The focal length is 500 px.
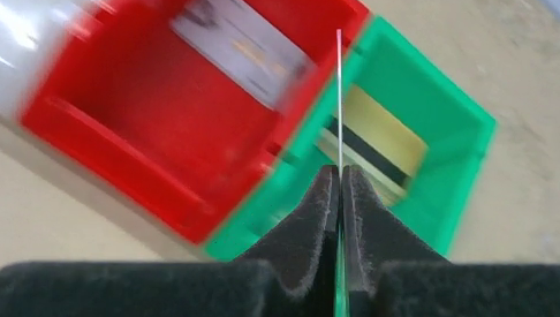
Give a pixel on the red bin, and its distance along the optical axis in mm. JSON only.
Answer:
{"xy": [113, 143], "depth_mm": 279}

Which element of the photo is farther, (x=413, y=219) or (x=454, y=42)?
(x=454, y=42)

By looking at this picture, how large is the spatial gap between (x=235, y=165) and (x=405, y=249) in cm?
26.2

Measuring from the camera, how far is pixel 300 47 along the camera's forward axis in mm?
381

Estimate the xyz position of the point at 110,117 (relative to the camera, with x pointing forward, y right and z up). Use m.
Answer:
(0.324, -0.104, 0.026)

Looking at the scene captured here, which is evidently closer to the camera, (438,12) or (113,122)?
(113,122)

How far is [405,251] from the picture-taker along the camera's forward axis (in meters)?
0.082

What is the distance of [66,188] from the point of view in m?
0.309

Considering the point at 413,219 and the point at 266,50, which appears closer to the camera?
the point at 413,219

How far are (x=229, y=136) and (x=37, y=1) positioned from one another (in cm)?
14.5

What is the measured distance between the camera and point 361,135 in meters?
0.373

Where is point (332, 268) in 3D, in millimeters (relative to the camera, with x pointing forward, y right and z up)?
(75, 8, -16)

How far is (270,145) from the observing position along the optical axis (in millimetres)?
275

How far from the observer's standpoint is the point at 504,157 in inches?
17.51

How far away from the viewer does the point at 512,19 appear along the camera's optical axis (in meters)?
0.495

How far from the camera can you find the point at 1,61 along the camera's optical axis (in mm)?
269

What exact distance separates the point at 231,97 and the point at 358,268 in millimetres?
291

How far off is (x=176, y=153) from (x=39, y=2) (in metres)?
0.125
